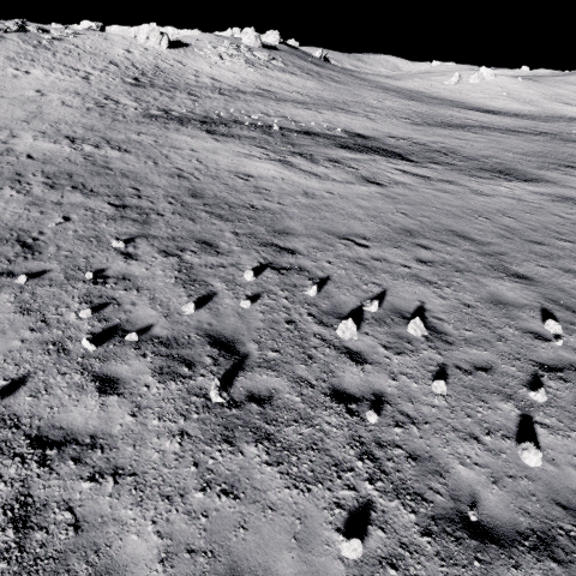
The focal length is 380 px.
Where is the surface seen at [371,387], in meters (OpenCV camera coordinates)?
(1.36, 1.59, 6.47)

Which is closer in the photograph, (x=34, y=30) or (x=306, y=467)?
(x=306, y=467)

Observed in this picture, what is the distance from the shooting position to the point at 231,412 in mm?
5750

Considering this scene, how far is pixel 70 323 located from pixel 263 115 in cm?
2751

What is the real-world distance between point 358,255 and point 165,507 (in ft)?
25.1

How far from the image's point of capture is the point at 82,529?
429 cm

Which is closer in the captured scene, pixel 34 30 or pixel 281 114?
pixel 281 114

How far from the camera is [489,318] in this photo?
28.0ft

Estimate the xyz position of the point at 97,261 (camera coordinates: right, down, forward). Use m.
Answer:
(-4.45, -0.66, 8.88)

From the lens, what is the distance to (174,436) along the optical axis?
5329mm

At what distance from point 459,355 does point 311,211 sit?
726 centimetres

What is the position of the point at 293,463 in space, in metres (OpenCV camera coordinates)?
(0.07, 2.25, 5.19)

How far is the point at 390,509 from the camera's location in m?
4.84

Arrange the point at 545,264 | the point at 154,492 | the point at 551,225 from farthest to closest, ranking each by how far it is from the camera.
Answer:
the point at 551,225 > the point at 545,264 > the point at 154,492

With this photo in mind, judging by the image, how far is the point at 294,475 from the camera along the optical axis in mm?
5055

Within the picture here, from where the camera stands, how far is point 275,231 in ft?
37.3

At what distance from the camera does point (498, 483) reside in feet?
17.3

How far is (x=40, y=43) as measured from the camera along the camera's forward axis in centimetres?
3859

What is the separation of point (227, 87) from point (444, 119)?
911 inches

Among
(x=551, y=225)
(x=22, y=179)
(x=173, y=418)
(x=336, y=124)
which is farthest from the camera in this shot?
(x=336, y=124)

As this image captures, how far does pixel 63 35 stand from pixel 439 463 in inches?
2190

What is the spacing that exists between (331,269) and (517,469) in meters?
5.52

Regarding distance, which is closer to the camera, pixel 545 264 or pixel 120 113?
pixel 545 264
